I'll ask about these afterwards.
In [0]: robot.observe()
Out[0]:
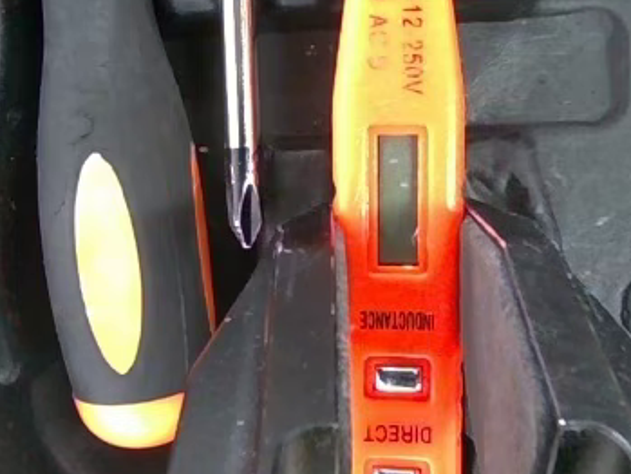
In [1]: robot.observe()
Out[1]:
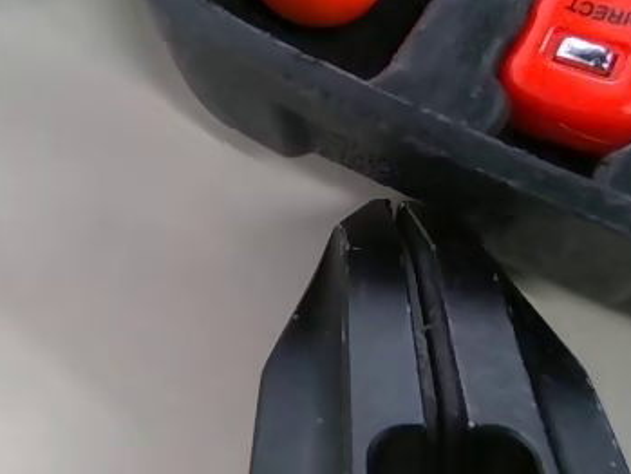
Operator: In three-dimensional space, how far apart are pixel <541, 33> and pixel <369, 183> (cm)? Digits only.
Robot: 3.2
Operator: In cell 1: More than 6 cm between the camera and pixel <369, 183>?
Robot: yes
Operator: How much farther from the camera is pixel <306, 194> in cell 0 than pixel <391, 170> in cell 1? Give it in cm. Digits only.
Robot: 2.2
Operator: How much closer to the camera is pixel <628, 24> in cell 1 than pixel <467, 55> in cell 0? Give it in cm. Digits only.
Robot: 2.9
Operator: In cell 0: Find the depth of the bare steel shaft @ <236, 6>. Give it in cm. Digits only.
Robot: 10.0
